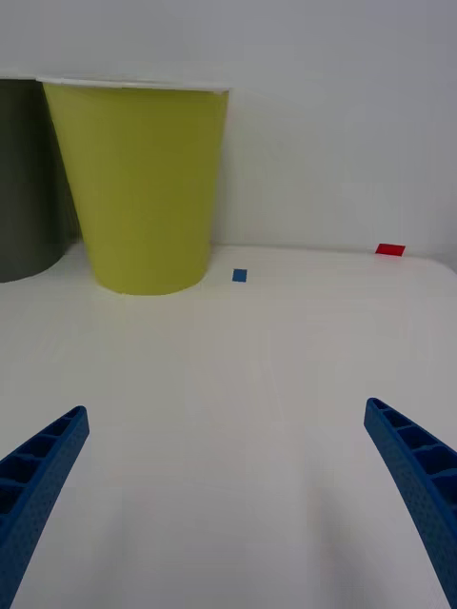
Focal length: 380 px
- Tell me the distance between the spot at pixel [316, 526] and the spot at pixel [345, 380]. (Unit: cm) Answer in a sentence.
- From the spot at pixel [316, 526] to the spot at pixel [345, 380] it is 15.0 centimeters.
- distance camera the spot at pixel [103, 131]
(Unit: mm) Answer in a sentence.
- The estimated depth of the spot at pixel [103, 131] from the camera is 348 millimeters.
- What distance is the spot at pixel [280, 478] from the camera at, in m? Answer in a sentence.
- The spot at pixel [280, 478] lies at roughly 0.263 meters from the camera.
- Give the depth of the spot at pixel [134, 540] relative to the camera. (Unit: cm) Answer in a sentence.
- The z-distance from the camera to the spot at pixel [134, 540] is 22.3 centimeters.
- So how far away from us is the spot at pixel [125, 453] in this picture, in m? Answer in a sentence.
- Measured from the camera, the spot at pixel [125, 453] is 0.273 meters away.
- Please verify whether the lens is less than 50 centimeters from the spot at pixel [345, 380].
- Yes.
